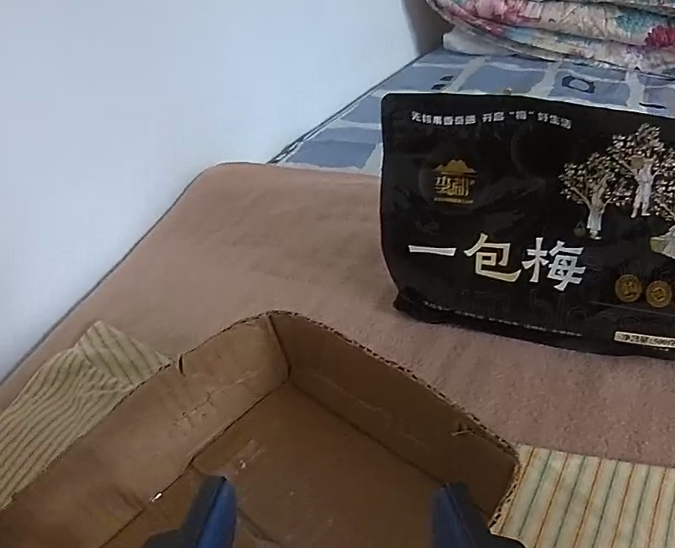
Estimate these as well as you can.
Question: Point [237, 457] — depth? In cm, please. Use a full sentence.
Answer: Point [237, 457] sits 27.1 centimetres from the camera.

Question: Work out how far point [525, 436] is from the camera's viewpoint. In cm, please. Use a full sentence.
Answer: From the lens, point [525, 436] is about 26.4 centimetres away.

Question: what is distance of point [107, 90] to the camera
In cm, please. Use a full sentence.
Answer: Point [107, 90] is at a depth of 45.3 centimetres.

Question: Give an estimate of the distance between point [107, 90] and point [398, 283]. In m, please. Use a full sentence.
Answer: The distance separating point [107, 90] and point [398, 283] is roughly 0.343 metres.

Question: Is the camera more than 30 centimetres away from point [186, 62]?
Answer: yep

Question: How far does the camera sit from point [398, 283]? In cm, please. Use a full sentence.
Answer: Point [398, 283] is at a depth of 35.5 centimetres.

